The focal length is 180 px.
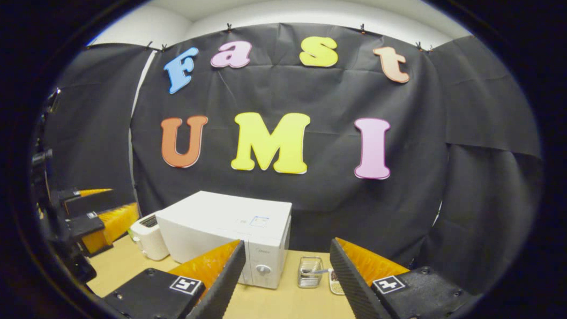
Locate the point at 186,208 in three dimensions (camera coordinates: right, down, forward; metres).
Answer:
(-0.349, 0.192, 0.519)

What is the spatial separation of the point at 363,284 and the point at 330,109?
76.0 cm

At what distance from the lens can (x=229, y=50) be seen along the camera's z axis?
0.747 metres

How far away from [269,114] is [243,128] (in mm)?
145

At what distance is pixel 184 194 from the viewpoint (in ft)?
2.753

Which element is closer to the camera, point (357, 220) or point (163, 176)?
point (357, 220)

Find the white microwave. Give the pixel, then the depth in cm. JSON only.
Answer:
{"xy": [229, 231], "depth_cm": 41.0}

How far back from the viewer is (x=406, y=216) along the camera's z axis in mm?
663

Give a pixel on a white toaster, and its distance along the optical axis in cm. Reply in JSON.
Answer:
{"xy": [148, 236], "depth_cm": 40.2}

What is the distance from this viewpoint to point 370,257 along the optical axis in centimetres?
9.5

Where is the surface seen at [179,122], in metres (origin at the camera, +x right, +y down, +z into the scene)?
(-0.575, -0.249, 0.807)

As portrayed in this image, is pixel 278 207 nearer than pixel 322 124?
Yes

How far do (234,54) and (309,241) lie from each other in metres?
1.191

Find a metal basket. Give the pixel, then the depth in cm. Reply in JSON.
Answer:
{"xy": [307, 271], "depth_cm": 48.3}

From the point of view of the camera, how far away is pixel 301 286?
16.34 inches

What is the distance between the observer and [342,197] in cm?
72.5

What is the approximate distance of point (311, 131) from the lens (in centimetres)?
74.2

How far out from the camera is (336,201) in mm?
730

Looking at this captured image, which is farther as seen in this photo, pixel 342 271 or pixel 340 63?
pixel 340 63

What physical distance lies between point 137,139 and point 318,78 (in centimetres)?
120.0
